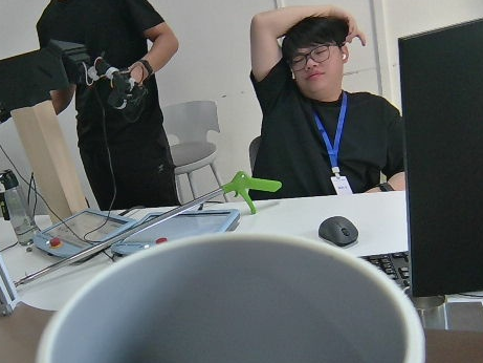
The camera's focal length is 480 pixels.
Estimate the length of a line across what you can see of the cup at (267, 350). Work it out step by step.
Real size ≈ 7.5 cm
Edge pixels: (38, 350), (423, 350)
Size in pixels = 423 − 38 = 385 px
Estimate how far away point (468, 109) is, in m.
0.502
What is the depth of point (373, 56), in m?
2.281
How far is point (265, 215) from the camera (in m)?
1.288
